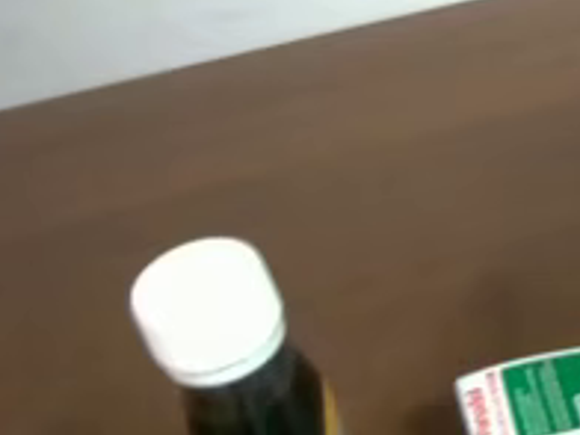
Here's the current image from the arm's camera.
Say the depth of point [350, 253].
0.419 m
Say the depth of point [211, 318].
0.222 m
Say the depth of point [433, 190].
0.441 m
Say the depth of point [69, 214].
0.513 m
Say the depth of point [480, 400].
0.281 m
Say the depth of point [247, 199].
0.479 m
